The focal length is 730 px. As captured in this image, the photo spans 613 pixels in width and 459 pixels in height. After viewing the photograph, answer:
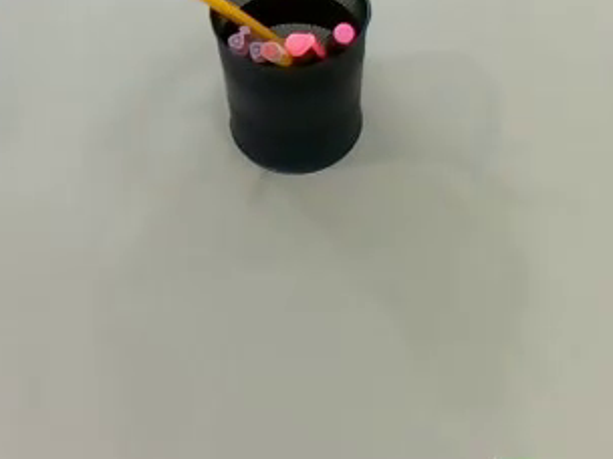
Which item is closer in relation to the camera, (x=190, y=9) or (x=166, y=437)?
(x=166, y=437)

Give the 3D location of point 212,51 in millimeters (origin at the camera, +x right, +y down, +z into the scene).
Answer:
(-62, -121, 483)

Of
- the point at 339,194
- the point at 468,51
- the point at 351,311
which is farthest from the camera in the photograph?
the point at 468,51

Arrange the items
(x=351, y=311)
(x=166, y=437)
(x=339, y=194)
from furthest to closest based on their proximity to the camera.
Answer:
(x=339, y=194), (x=351, y=311), (x=166, y=437)

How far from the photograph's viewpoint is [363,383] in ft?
1.25

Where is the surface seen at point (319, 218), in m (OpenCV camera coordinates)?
(0.008, -0.007, 0.425)

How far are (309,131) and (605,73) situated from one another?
22.1 cm

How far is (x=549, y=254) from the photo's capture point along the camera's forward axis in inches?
16.19

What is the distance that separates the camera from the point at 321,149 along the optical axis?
423mm

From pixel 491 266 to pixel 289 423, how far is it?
14.4 cm

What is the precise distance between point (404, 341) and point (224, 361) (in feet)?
0.32

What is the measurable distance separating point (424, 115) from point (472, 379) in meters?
0.17

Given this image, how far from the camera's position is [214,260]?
1.358 feet

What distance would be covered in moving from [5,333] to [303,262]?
0.18m

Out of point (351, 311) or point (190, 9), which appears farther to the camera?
point (190, 9)

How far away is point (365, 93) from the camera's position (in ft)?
1.52

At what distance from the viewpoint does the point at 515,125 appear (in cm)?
45.1

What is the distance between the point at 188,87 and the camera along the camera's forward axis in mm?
470

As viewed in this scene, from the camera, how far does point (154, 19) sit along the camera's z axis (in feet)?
1.63

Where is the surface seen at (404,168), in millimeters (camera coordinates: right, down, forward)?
(59, -37, 438)

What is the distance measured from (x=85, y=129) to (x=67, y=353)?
15.0 cm

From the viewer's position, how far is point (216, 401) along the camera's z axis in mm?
377

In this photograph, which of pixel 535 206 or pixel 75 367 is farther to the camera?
pixel 535 206
